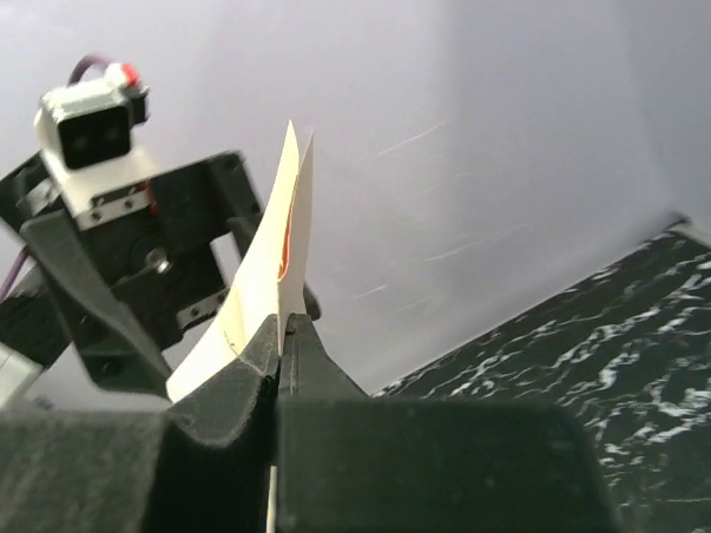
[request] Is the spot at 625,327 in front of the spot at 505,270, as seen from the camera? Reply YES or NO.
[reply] YES
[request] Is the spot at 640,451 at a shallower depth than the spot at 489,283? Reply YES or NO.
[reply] YES
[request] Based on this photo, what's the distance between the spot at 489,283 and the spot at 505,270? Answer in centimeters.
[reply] 3
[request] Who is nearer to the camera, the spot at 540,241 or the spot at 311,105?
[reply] spot at 311,105
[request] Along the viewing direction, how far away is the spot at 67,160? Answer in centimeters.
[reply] 27
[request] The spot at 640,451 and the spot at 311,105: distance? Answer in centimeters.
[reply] 56
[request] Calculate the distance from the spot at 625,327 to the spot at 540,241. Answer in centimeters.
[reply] 18
